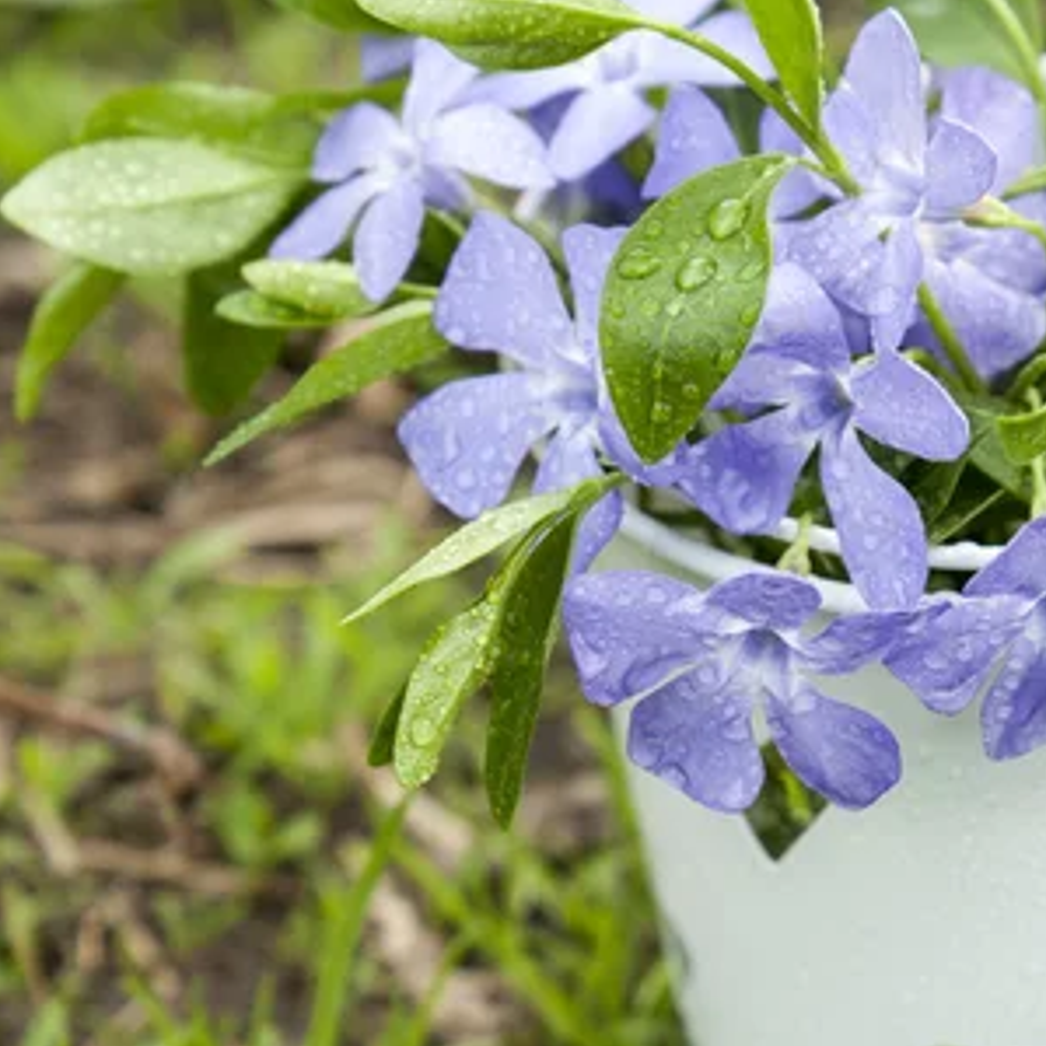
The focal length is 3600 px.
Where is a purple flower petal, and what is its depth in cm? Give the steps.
Location: (872, 523)
Endpoints: (837, 432), (907, 606)
Span in pixels = √((907 − 837)² + (606 − 432)²) = 188 px
Actual span ≈ 1.9 cm
Depth = focal length × actual span ÷ span in pixels = 3600 × 1.9 ÷ 188 = 36.4 cm
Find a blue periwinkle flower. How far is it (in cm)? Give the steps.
Location: (732, 683)
Endpoints: (564, 610), (897, 753)
Span in pixels = √((897 − 564)² + (753 − 610)²) = 362 px
Actual span ≈ 3.9 cm
Depth = focal length × actual span ÷ span in pixels = 3600 × 3.9 ÷ 362 = 38.8 cm
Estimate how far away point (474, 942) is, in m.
0.548
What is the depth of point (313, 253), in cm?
42.3
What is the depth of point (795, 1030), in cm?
45.8
